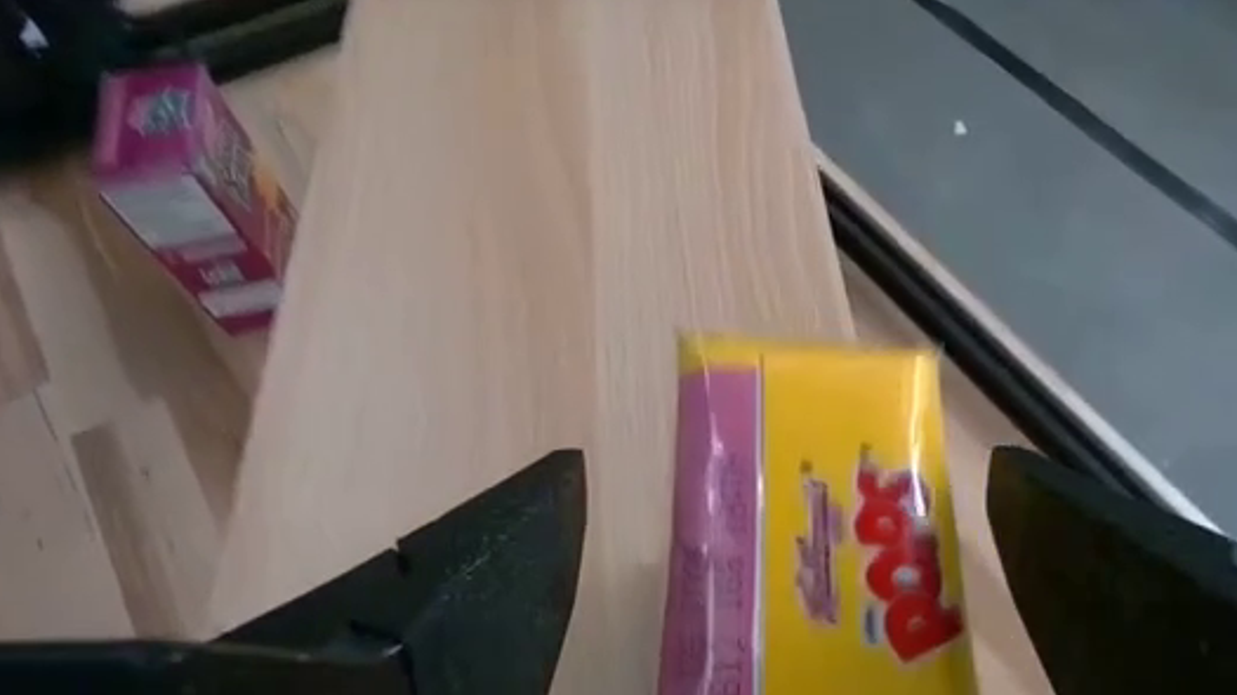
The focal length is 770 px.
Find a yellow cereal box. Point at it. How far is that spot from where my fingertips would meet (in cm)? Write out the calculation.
Where the fingertips would meet: pixel (799, 476), depth ≈ 10.9 cm
Yellow cereal box: pixel (816, 679), depth ≈ 9.4 cm
Forward = object depth - fingertip depth = 9.4 - 10.9 = -1.5 cm
Right of the fingertips ≈ 0.1 cm
Down from the fingertips ≈ 2.3 cm
Straight-line distance = sqrt(forward^2 + right^2 + down^2) = sqrt((-1.5)^2 + 0.1^2 + 2.3^2) = 2.7 cm
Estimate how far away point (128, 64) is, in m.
0.496
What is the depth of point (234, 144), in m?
0.380
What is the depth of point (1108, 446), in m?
0.397
